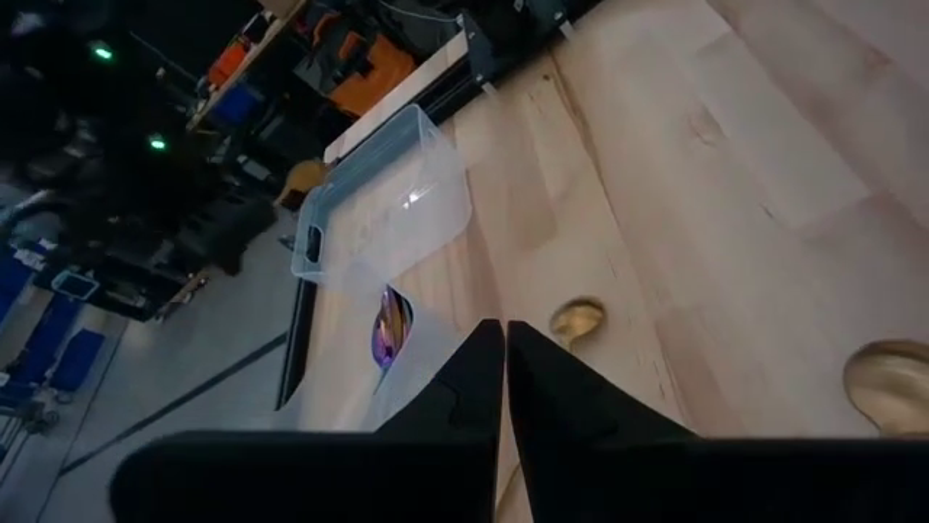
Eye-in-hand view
- TCP correction for the spoon near (886, 376): right: 6.8 inches, then down: 2.3 inches
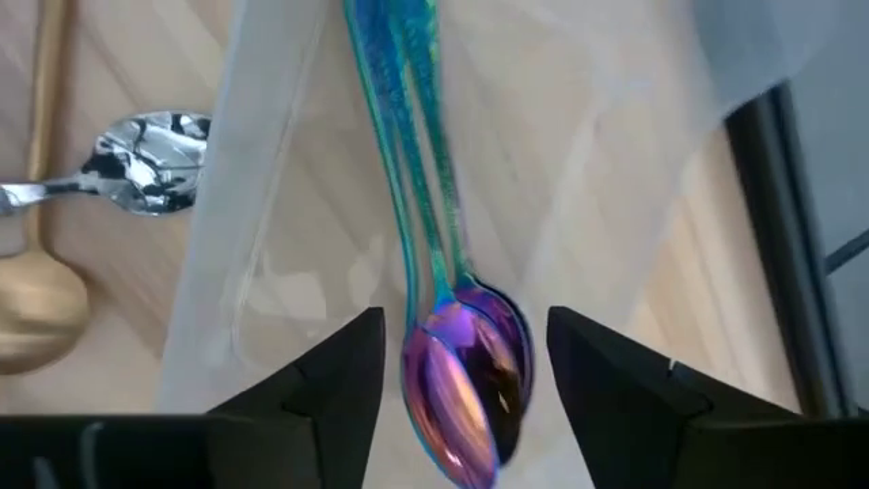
- TCP correction for the silver spoon near (140, 170): left: 4.2 inches, then up: 1.1 inches
